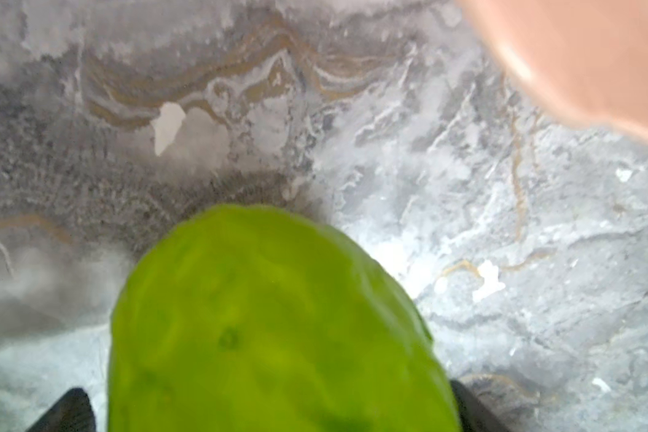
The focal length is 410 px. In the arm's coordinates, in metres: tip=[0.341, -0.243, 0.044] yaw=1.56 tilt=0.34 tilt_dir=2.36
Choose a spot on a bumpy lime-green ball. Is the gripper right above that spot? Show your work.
Bumpy lime-green ball: pixel (279, 367)
Where the gripper would land: (233, 328)
Error right in the image ≈ -0.001 m
Error up in the image ≈ 0.026 m, ignoring height (the point only appears below the landing spot because of the viewpoint)
Image right, in the arm's axes = (cos(yaw), sin(yaw)) = (cos(1.56), sin(1.56)) = (0.011, 1.000)
Image up, in the arm's axes = (-sin(yaw), cos(yaw)) = (-1.000, 0.011)
Move = error right · image right + error up · image up = -0.001 · (0.011, 1.000) + 0.026 · (-1.000, 0.011) = (-0.026, -0.001) m
New position = tip + move = (0.341, -0.243) + (-0.026, -0.001) = (0.315, -0.244) m
Distance to move = √((-0.026)² + (-0.001)²) = 0.026 m
Lined up (within 0.02 m)? 0.026 ≥ 0.02, so no
